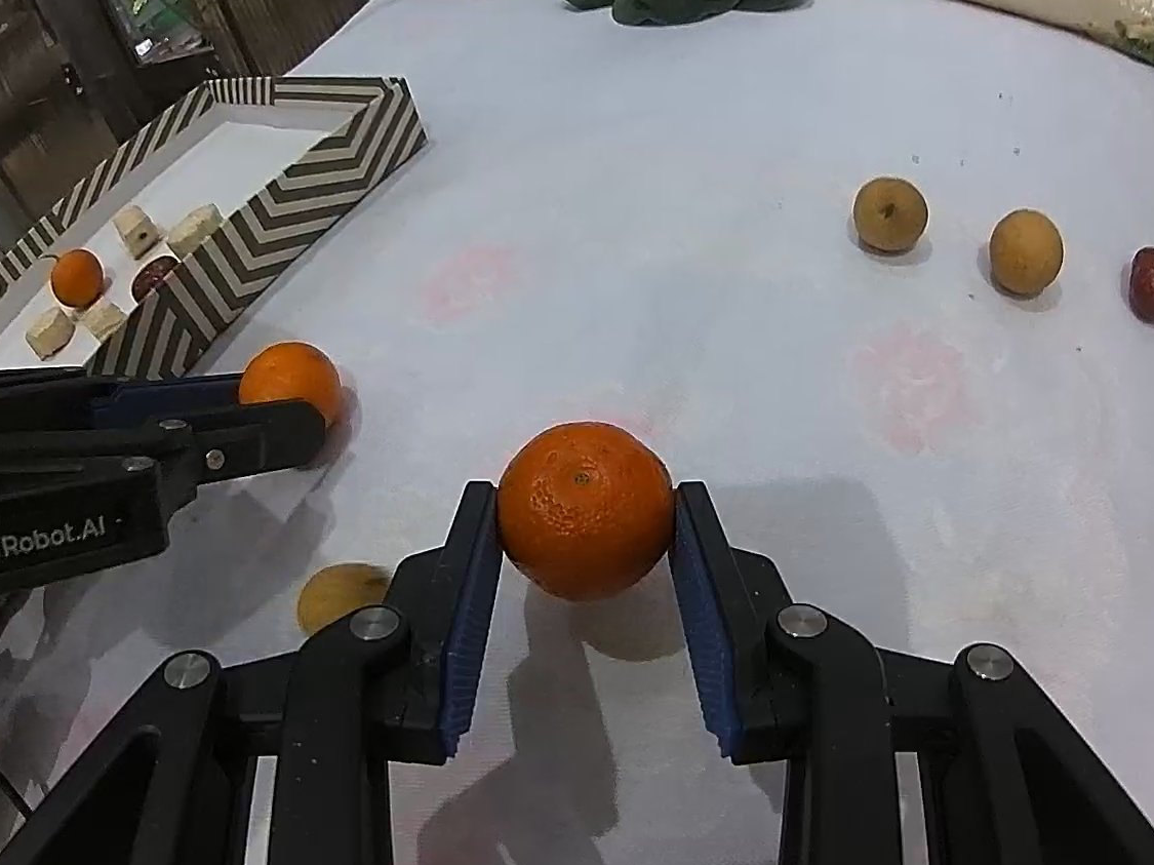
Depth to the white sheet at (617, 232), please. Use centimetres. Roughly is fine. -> Roughly 22 cm.
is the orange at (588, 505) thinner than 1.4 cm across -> No.
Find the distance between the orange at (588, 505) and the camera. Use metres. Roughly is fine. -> Roughly 0.11 m.
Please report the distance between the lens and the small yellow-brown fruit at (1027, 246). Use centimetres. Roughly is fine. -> Roughly 15 cm.
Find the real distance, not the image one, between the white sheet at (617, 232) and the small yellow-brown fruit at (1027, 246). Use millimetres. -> Roughly 139 mm.
